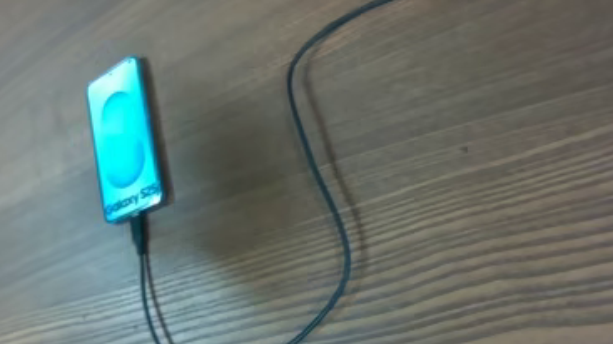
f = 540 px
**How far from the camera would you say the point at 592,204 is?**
32.5 cm.

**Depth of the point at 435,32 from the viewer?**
38.5 cm.

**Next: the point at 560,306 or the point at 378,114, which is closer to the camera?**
The point at 560,306.

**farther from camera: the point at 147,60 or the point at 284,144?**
The point at 147,60.

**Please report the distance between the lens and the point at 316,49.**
42.2 cm.

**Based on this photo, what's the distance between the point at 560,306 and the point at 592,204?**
6.1 cm.

